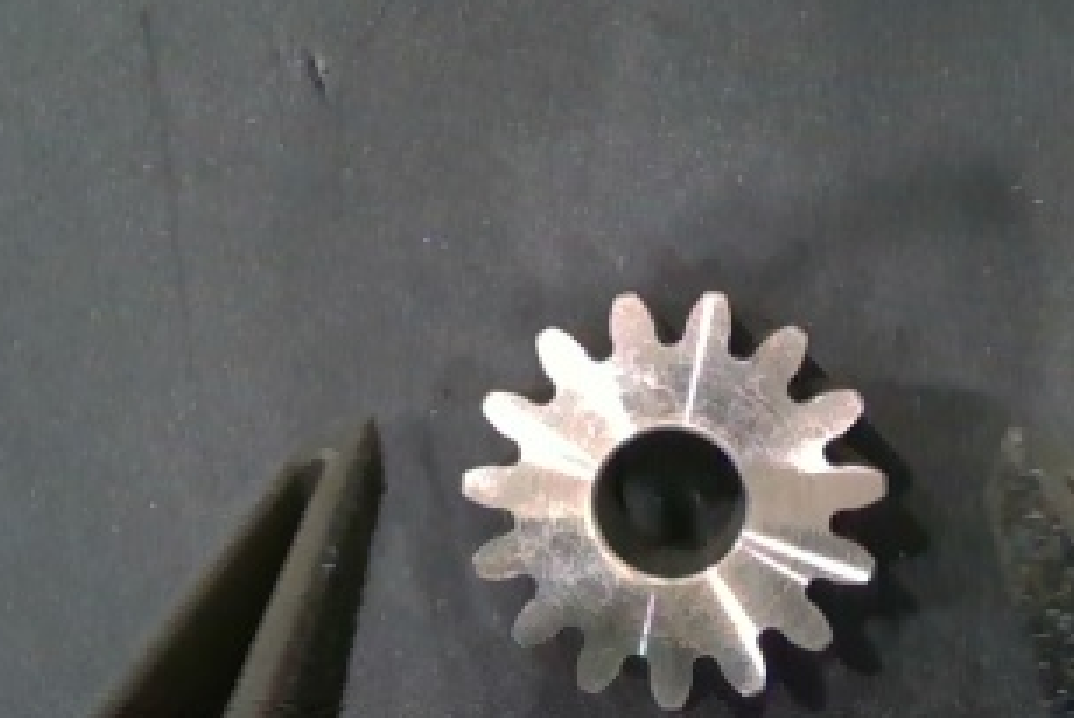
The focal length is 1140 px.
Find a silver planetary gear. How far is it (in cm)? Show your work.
Position in the image: (673, 492)
Edge pixels: (631, 294), (707, 657)
Size in pixels = √((707 − 631)² + (657 − 294)²) = 371 px
True size ≈ 3.9 cm
Depth = focal length × true size ÷ size in pixels = 1140 × 3.9 ÷ 371 = 12.0 cm
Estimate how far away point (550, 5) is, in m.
0.13
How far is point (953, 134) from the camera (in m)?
0.13
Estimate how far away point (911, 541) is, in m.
0.13
